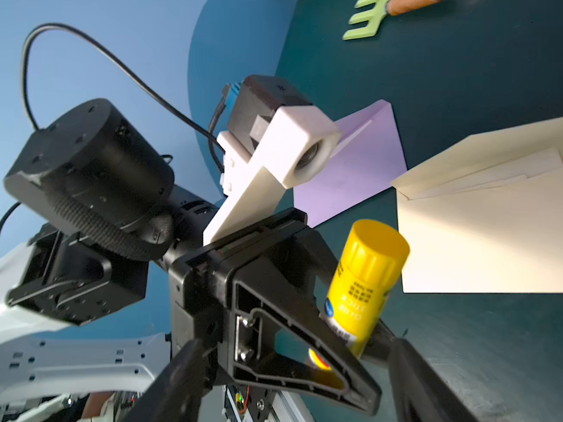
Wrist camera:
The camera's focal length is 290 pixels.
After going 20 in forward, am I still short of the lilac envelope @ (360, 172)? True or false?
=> False
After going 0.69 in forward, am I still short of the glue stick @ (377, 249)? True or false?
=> True
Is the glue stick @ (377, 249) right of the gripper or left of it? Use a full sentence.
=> To bring the tool in line with the glue stick @ (377, 249), nudge it right.
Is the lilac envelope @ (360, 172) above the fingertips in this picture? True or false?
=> True.
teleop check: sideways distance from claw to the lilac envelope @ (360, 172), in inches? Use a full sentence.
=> The lateral shift required before the jaws line up with the lilac envelope @ (360, 172) is 3.5 in right.
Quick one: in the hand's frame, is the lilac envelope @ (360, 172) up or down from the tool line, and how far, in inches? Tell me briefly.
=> Move the gripper 2.6 in down.
